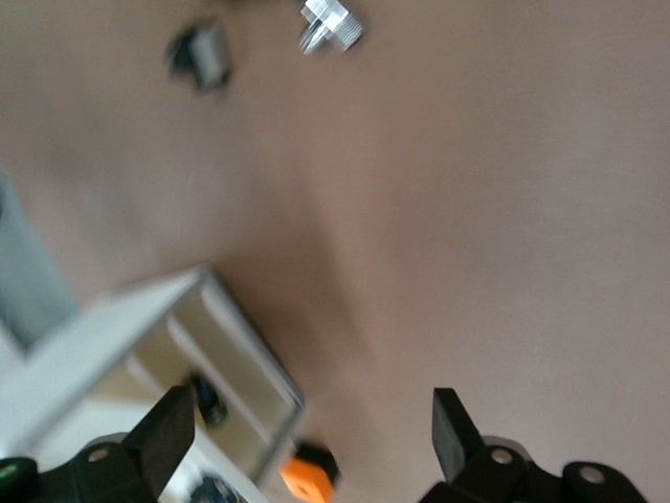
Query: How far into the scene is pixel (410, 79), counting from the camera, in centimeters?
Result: 30.9 centimeters
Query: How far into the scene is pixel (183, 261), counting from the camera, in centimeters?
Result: 58.9 centimeters
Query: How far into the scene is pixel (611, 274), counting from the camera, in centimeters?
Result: 32.1 centimeters
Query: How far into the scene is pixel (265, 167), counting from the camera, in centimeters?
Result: 42.1 centimeters
